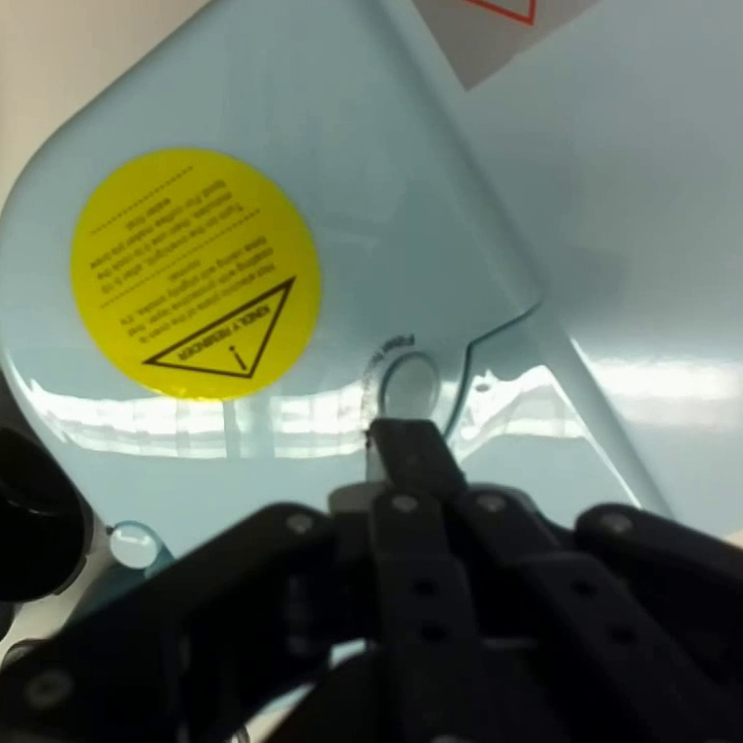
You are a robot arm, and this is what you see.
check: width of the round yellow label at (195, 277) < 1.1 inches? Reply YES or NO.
NO

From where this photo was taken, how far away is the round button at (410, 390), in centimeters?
Approximately 18.7 centimeters

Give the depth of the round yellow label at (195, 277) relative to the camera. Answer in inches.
Approximately 7.4 inches

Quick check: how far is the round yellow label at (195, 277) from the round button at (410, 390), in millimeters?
Approximately 60 millimeters

